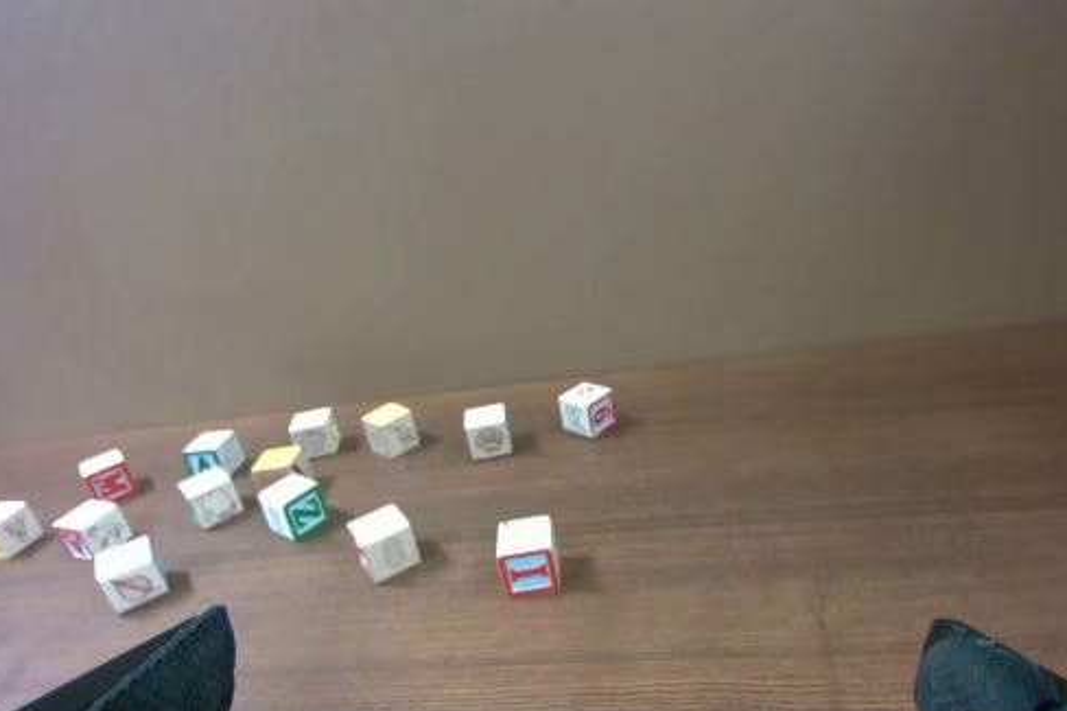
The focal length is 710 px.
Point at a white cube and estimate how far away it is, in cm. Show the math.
Pixel: (388, 548)
Endpoints: (371, 512), (398, 571)
Apparent span = √((398 − 371)² + (571 − 512)²) = 65 px
Real span ≈ 3.9 cm
Depth = focal length × real span ÷ apparent span = 710 × 3.9 ÷ 65 = 42.6 cm
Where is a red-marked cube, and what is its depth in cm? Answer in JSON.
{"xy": [106, 471], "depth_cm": 55.5}
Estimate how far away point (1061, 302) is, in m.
0.59
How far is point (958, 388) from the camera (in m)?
0.51
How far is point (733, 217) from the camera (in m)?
0.58
